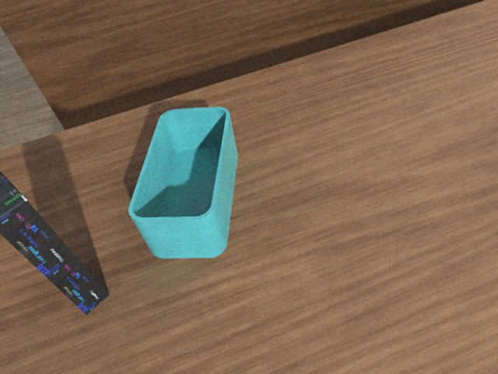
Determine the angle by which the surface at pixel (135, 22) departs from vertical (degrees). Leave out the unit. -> 0
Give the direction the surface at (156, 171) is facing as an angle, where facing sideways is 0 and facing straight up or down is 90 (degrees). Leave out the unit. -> 0
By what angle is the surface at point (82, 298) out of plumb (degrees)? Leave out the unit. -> 0
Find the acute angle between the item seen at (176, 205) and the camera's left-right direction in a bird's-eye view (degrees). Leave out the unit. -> 86
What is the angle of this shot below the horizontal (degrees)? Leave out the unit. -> 48
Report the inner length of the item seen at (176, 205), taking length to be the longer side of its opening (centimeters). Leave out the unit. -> 13
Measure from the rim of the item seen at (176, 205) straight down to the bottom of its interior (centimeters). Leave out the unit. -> 5
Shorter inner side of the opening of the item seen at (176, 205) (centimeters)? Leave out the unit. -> 6
